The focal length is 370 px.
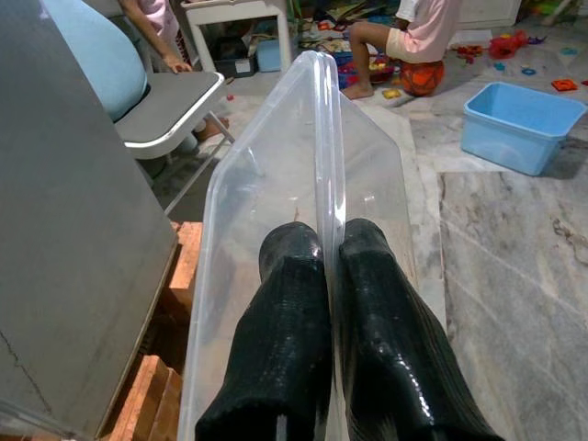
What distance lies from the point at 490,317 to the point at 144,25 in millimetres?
1269

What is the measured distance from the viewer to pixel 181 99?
3.346 feet

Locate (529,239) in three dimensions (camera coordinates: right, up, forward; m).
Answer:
(0.670, -0.061, 1.057)

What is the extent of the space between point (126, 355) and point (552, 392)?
2.875 feet

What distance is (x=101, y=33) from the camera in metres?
0.961

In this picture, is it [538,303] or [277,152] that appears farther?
[538,303]

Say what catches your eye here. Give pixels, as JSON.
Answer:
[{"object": "clear plastic bin", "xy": [276, 193]}]

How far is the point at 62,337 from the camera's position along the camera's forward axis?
0.563 metres

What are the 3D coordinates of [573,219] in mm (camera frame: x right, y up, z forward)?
(816, -4, 1084)

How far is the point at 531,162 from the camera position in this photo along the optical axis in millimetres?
1191

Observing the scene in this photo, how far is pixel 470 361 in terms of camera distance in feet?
2.803

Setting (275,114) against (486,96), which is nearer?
(275,114)

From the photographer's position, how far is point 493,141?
1.242 m

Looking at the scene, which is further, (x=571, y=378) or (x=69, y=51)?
(x=571, y=378)

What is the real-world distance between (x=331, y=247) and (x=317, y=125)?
0.118 ft

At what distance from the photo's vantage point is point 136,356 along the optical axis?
74.7 cm

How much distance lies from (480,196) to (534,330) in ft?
1.512

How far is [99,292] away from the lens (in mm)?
640
